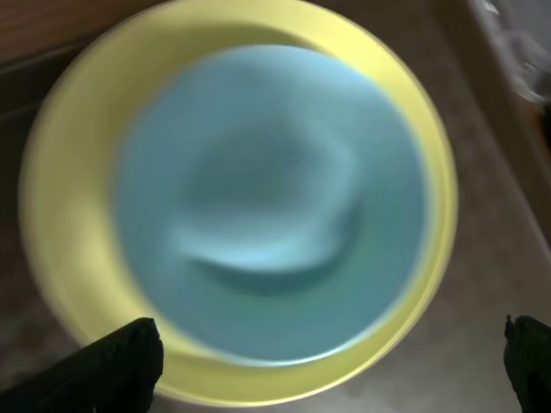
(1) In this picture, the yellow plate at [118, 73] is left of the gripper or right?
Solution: left
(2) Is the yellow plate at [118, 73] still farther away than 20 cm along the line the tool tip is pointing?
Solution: no
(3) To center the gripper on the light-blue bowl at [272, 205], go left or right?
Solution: left
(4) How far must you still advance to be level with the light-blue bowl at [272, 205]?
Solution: about 9.4 cm
